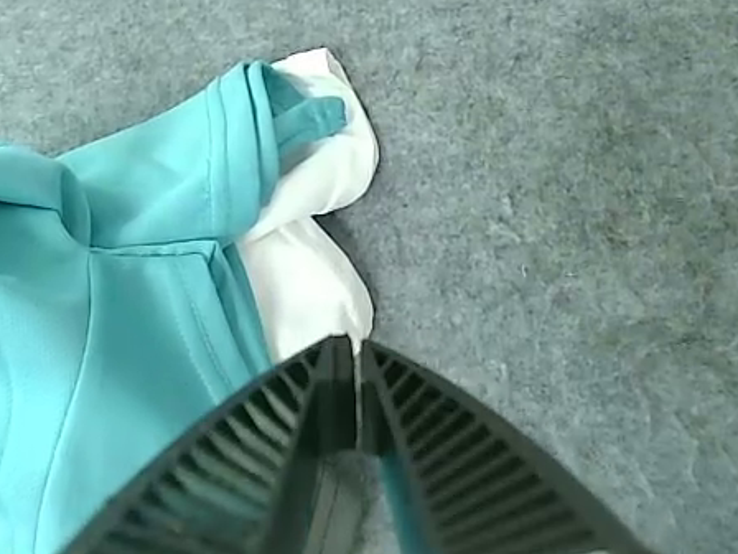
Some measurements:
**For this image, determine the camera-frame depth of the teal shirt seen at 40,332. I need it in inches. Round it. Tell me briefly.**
I'd say 8 in.

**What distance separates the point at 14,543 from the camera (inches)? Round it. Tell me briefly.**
The point at 14,543 sits about 8 in away.

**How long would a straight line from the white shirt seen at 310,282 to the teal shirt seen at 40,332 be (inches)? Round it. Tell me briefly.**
3 in

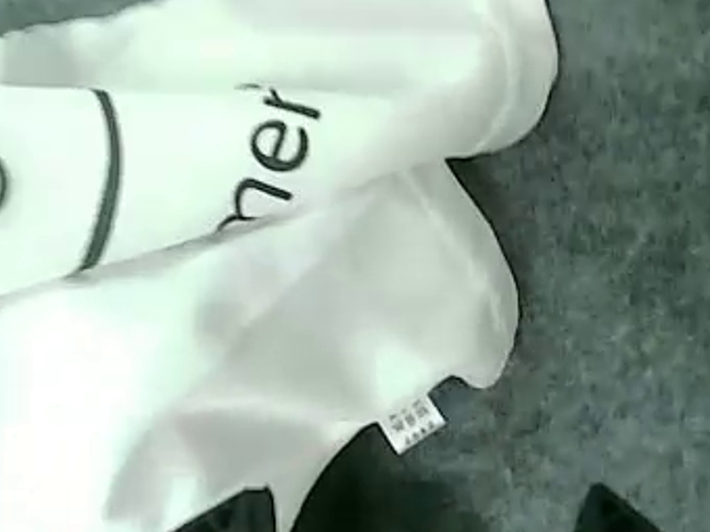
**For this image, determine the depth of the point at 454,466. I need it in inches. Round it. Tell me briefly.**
I'd say 9 in.

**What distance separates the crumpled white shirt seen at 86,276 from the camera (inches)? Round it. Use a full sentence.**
The crumpled white shirt seen at 86,276 sits about 8 in away.

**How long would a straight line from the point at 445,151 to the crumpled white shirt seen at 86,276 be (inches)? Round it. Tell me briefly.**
3 in

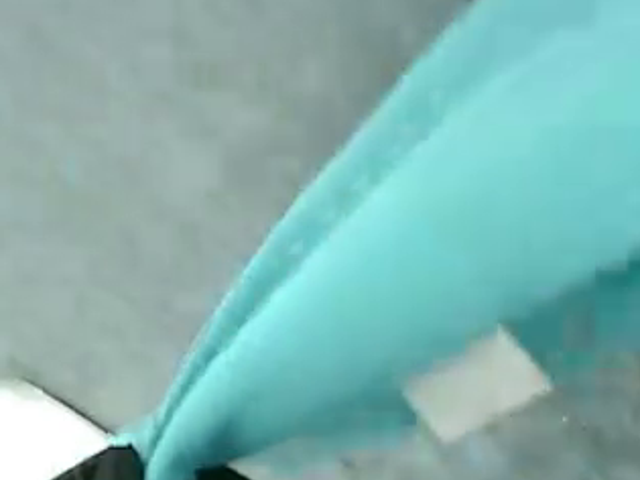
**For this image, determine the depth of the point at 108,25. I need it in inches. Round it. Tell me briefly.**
I'd say 12 in.

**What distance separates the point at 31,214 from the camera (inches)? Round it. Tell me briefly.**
The point at 31,214 sits about 12 in away.

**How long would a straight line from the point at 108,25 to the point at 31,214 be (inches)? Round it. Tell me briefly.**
3 in

